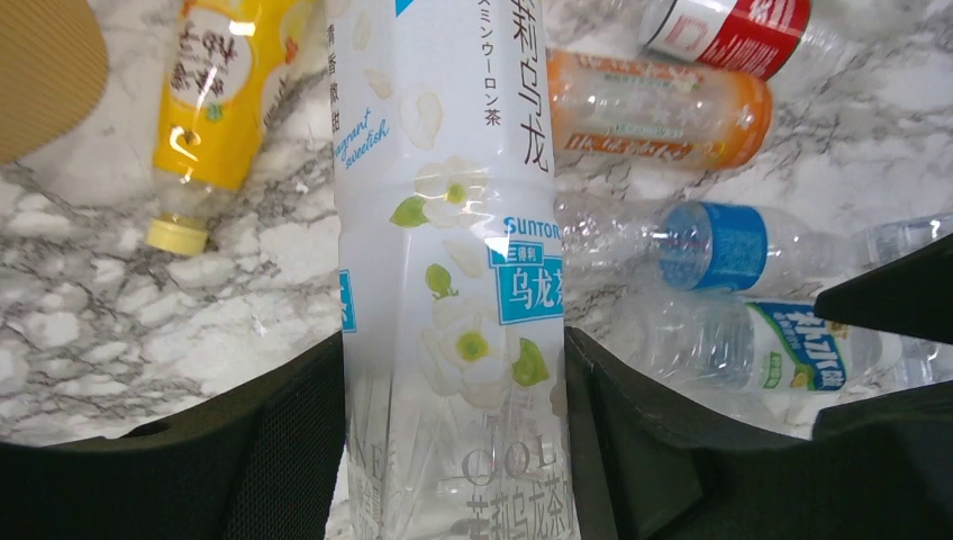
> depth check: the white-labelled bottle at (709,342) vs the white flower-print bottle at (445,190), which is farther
white-labelled bottle
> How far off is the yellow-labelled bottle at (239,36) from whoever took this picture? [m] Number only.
0.271
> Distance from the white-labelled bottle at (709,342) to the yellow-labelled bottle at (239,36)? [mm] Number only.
326
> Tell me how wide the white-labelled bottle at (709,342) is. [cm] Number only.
5.7
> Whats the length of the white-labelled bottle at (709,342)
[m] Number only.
0.200
